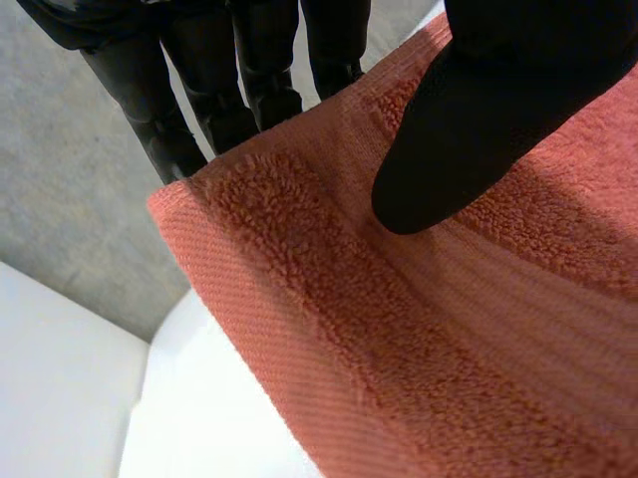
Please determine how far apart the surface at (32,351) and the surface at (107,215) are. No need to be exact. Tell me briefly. It's about 19 cm.
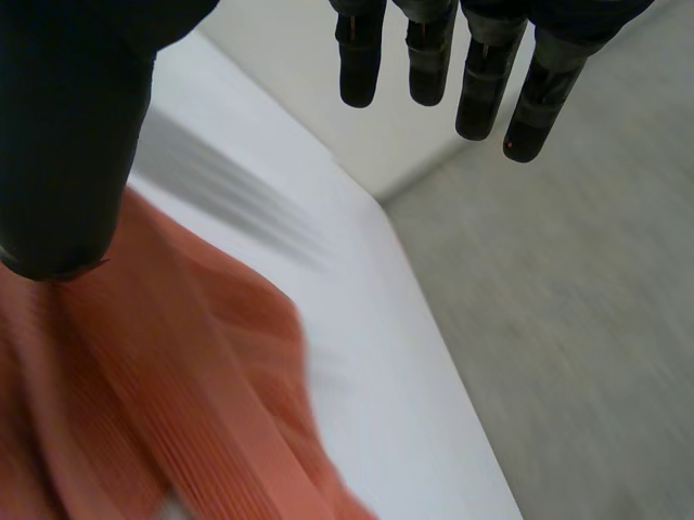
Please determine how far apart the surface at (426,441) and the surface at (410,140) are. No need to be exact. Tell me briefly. It's about 52 cm.
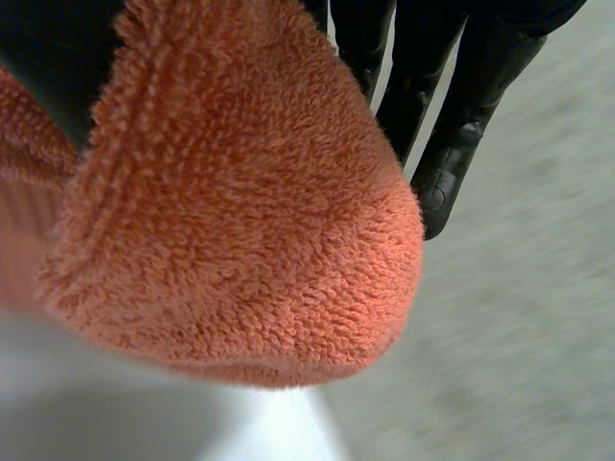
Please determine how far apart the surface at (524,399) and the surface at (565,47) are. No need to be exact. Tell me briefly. It's about 44 cm.
